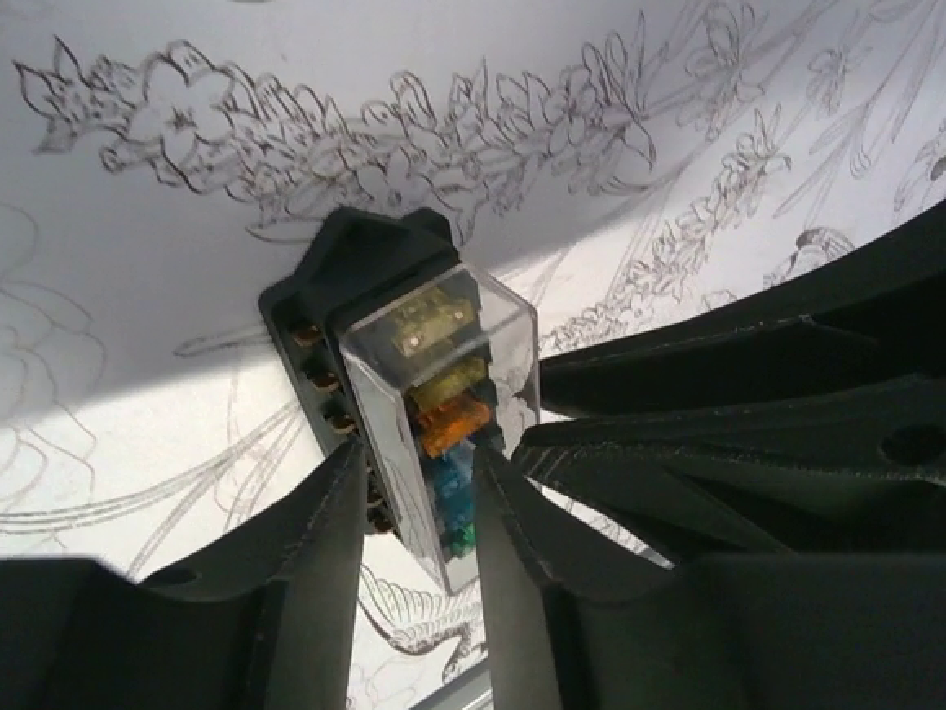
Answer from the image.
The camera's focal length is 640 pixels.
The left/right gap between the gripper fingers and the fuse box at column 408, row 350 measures 0.3cm to the right.
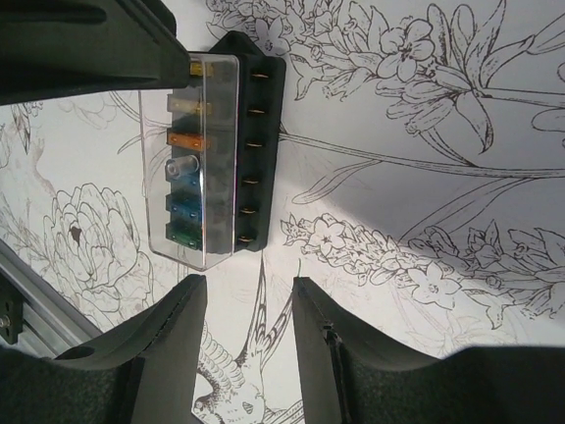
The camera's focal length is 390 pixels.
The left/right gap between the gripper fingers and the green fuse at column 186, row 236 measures 2.7cm to the left.
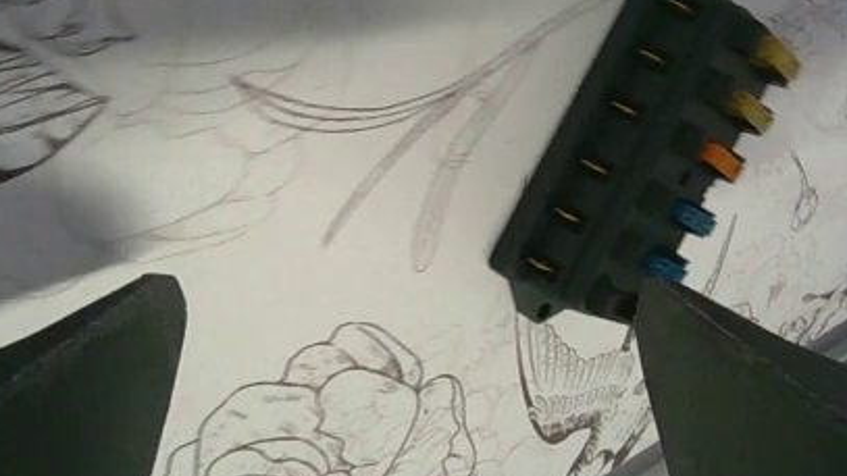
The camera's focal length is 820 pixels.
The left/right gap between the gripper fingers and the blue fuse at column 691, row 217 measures 8.0cm to the right.
